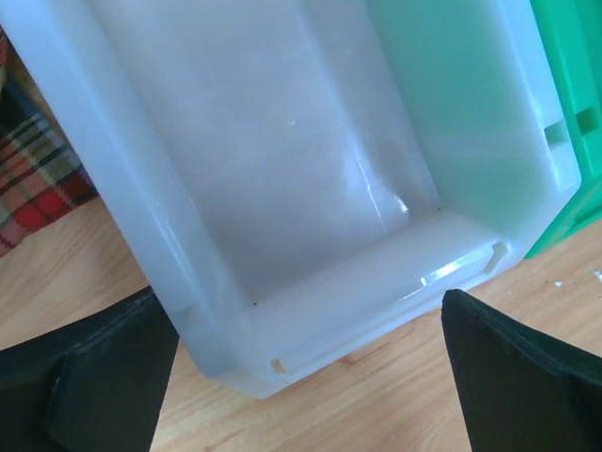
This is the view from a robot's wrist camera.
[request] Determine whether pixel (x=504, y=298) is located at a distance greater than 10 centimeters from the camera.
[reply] Yes
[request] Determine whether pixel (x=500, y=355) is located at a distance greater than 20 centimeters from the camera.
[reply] No
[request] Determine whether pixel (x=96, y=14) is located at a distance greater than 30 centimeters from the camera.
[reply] No
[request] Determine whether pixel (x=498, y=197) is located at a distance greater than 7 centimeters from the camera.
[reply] Yes
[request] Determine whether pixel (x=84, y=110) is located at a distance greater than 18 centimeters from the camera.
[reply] No
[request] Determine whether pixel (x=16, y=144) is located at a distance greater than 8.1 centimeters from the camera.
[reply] Yes
